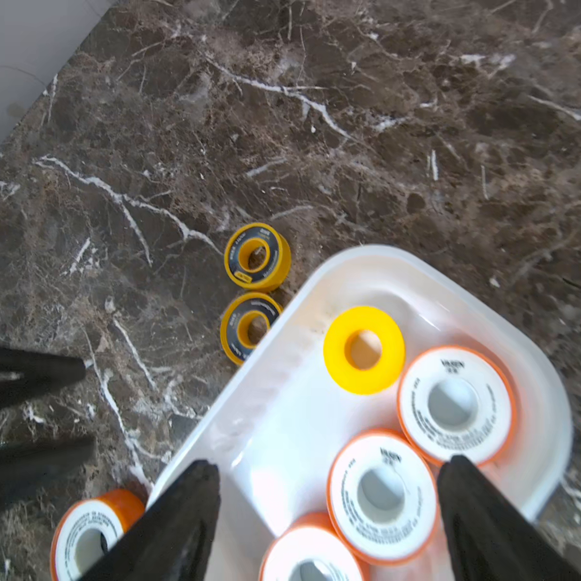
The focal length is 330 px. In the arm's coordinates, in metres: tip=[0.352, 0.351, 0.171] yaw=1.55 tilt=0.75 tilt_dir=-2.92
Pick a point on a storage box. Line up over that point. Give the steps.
Storage box: at (278, 433)
Going straight down, the gripper lands at: (375, 419)
Error right in the picture ~ -0.077 m
Error up in the picture ~ -0.013 m
Picture right, in the arm's axes = (cos(yaw), sin(yaw)) = (cos(1.55), sin(1.55)) = (0.021, 1.000)
Picture up, in the arm's axes = (-sin(yaw), cos(yaw)) = (-1.000, 0.021)
Move = error right * picture right + error up * picture up = -0.077 * (0.021, 1.000) + (-0.013) * (-1.000, 0.021) = (0.011, -0.077) m
Goal = tip + move = (0.352, 0.351) + (0.011, -0.077) = (0.363, 0.274) m
Distance to move = sqrt(0.011**2 + (-0.077)**2) = 0.078 m
Lined up before the move (within 0.02 m)? 0.078 >= 0.02, so no
